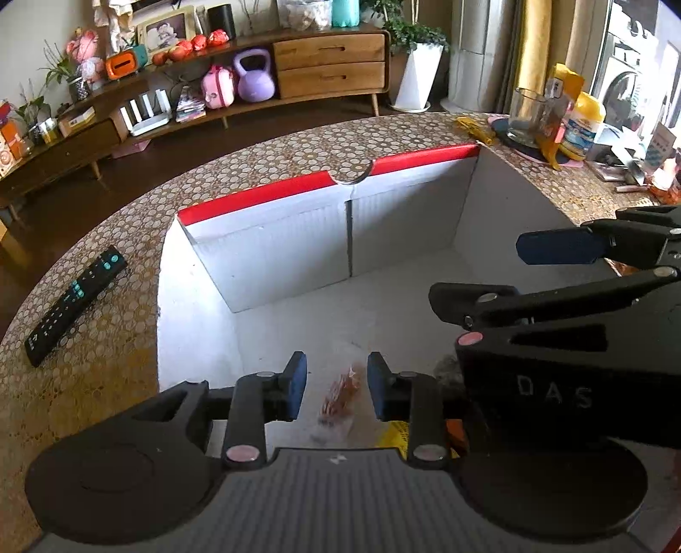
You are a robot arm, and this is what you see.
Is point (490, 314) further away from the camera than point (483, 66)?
No.
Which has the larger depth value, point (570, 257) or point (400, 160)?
Point (400, 160).
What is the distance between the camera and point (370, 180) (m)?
0.184 metres.
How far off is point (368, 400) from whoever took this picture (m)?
0.199 metres.
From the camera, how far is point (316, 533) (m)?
0.039 metres.
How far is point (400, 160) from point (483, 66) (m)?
1.533 metres.
